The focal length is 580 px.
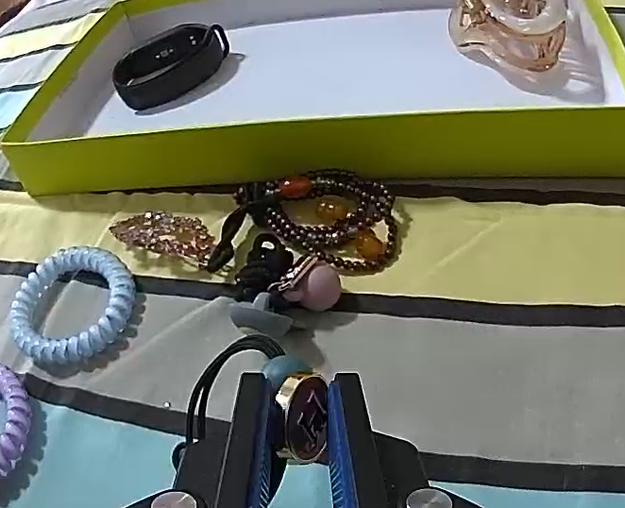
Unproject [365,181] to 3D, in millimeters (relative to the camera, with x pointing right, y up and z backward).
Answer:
(20, 26, -212)

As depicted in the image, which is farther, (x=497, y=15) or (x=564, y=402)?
(x=497, y=15)

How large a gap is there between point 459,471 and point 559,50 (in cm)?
18.8

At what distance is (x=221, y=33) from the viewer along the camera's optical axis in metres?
0.30

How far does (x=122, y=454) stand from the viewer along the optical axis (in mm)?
168

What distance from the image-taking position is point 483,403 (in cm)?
15.7

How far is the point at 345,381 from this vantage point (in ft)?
0.38

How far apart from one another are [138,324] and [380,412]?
93 millimetres

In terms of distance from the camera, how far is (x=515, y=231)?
193mm

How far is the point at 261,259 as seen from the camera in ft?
0.64

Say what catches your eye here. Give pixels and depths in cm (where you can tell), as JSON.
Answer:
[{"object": "pink rhinestone barrette", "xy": [171, 237], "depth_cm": 22.3}, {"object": "blue coil hair tie", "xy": [72, 313]}, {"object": "black cord hair tie", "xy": [218, 379]}]

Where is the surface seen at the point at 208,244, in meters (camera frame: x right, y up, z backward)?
(-0.039, 0.004, -0.216)

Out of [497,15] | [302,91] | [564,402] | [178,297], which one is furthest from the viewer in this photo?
[302,91]

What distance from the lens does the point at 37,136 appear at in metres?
0.27

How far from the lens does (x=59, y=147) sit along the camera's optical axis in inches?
9.29

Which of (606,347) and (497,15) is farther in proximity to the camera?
(497,15)

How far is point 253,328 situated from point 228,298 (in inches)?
1.21
